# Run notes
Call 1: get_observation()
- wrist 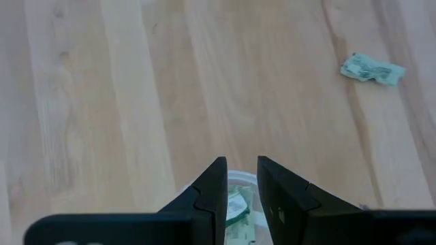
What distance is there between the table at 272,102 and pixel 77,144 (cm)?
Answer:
About 21.2cm
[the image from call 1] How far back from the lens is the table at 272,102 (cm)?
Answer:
About 22.1cm
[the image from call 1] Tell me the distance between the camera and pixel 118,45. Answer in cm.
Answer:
About 24.3cm
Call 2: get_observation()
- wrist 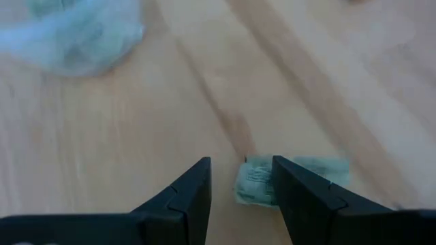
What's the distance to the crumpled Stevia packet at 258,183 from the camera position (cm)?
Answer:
About 10.7cm
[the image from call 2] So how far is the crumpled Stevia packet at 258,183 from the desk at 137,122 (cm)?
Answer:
About 7.8cm
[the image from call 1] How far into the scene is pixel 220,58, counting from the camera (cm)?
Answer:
About 23.0cm
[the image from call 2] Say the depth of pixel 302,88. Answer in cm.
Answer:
About 12.8cm
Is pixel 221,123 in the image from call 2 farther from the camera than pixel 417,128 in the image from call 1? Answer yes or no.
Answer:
No
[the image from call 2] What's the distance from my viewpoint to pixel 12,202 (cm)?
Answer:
About 12.0cm
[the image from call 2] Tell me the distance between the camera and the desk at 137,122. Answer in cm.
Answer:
About 13.1cm
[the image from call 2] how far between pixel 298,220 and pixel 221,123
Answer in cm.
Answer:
About 6.4cm
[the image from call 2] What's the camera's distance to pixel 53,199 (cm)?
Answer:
About 11.9cm
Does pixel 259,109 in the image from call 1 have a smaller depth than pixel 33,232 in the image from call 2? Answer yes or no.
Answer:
No
